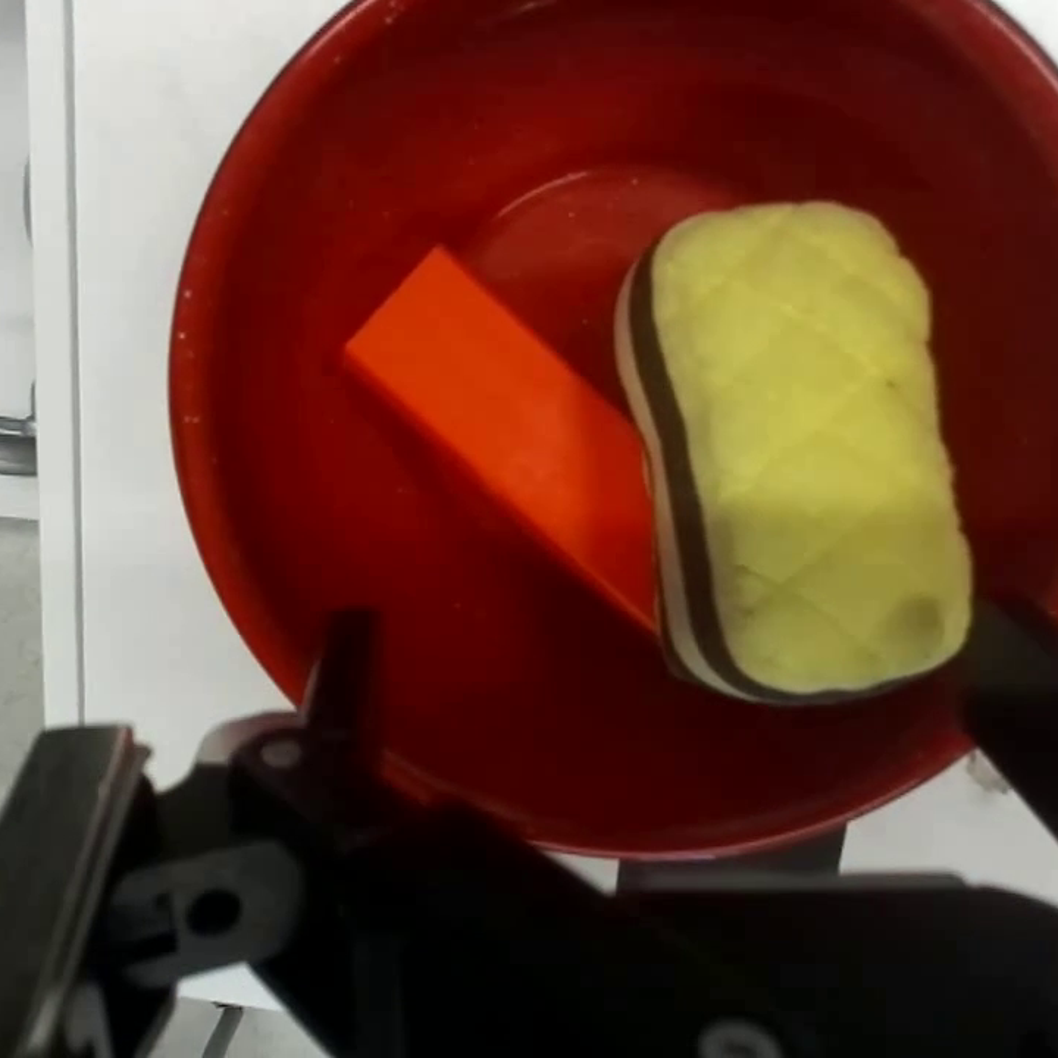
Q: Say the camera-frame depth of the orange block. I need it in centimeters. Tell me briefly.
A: It's about 21.0 cm away.
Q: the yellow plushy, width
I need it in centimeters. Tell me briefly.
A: Best guess: 4.7 cm.
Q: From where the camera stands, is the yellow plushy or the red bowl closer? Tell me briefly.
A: That would be the yellow plushy.
